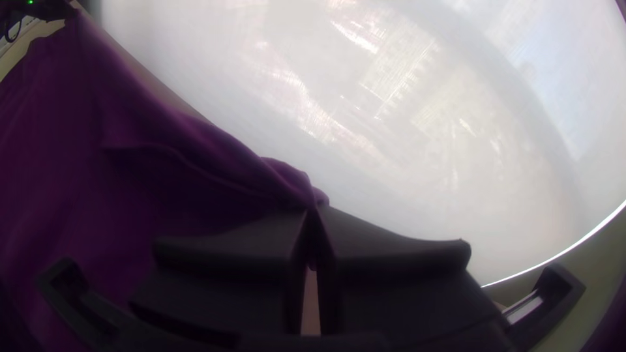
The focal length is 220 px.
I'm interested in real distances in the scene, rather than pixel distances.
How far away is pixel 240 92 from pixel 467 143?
1.273ft

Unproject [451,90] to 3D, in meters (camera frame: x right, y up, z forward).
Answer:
(0.201, 0.087, 0.275)

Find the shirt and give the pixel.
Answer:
[162, 150]

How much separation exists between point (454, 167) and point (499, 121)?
11.5cm

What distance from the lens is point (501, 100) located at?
240 millimetres

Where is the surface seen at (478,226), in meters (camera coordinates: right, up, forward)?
(0.350, -0.164, 0.359)

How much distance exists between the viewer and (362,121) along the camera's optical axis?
34.7 centimetres

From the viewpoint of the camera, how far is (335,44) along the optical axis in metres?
0.319

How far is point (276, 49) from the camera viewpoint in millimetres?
337

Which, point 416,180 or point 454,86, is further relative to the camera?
point 416,180

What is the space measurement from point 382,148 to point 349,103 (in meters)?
0.090

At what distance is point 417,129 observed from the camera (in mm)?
330

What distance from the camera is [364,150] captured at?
360mm

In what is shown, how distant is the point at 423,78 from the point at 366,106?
10.1cm

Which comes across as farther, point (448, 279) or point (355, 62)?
point (355, 62)

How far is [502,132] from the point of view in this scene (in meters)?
0.258

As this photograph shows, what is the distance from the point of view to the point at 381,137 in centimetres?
34.7

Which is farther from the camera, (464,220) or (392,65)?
(464,220)
